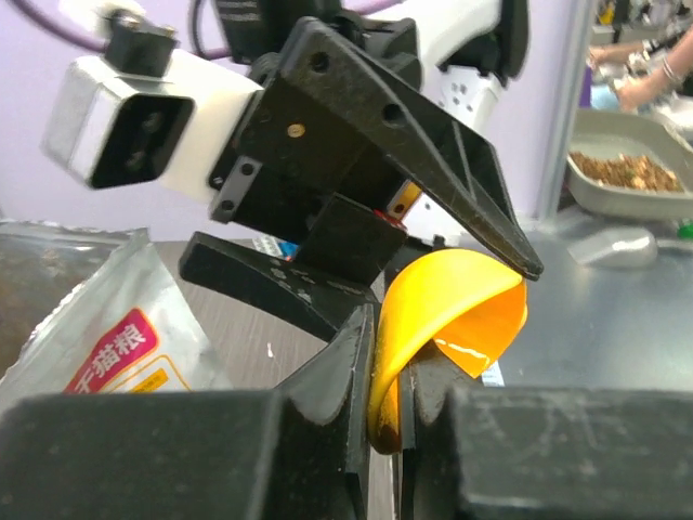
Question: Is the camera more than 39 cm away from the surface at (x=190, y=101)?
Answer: No.

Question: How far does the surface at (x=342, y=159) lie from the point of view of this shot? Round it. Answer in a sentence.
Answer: It's 21 cm away.

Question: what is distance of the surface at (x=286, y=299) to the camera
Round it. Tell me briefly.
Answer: Close to 21 cm.

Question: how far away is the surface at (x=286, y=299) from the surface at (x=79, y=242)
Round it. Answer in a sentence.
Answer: They're about 17 cm apart.

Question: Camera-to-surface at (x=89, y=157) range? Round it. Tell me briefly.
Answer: Close to 17 cm.

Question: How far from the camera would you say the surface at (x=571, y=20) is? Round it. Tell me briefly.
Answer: 68 cm or so.

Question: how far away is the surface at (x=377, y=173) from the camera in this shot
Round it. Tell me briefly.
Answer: Around 23 cm.

